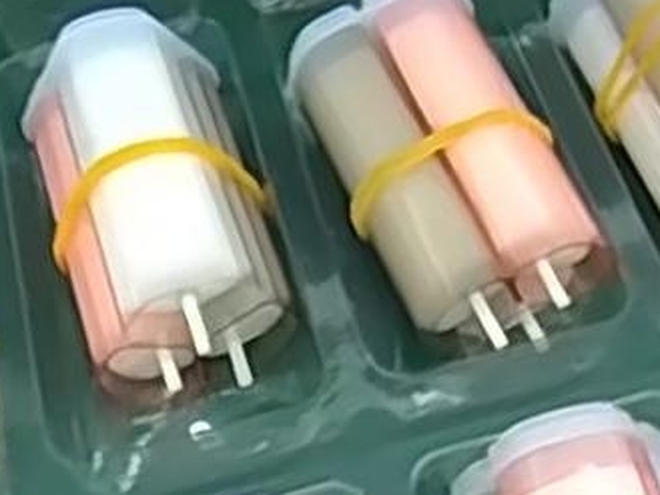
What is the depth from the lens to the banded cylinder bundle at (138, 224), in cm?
24.1
